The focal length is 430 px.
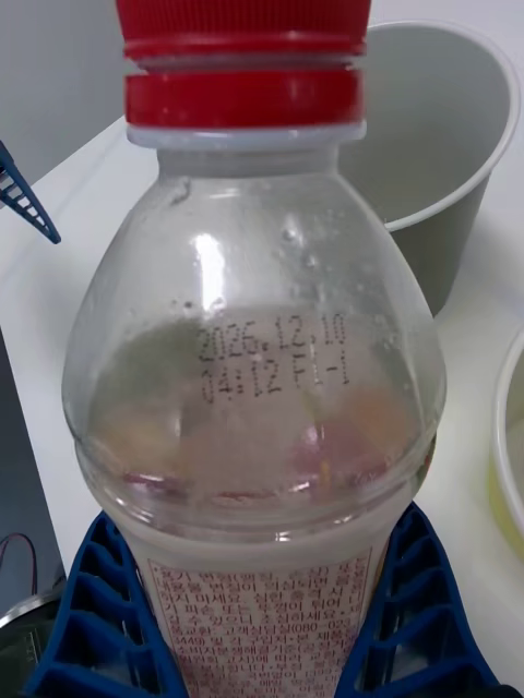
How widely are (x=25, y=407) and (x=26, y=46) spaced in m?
0.590

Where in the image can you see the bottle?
(257, 360)

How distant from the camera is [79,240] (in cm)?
69.3

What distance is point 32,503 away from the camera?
3.562 ft

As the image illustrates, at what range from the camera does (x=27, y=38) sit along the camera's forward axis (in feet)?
2.259

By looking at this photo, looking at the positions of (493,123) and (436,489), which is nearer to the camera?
(493,123)

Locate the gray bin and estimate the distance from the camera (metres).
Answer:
[438, 143], 0.372 metres

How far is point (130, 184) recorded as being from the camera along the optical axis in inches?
28.45

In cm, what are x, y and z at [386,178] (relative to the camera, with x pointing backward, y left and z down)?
(-42.8, -13.0, -17.5)

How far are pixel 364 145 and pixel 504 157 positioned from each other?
0.754 feet

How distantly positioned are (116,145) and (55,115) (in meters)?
0.123

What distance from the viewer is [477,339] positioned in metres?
0.442

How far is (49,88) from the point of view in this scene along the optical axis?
2.465ft

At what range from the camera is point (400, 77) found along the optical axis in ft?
1.169

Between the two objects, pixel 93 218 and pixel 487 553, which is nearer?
pixel 487 553

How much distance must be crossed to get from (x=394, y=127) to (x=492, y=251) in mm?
186

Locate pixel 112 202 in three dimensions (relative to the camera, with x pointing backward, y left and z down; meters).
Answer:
(-0.714, 0.241, -0.251)

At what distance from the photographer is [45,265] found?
0.686 meters

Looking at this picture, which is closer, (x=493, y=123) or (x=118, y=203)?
(x=493, y=123)
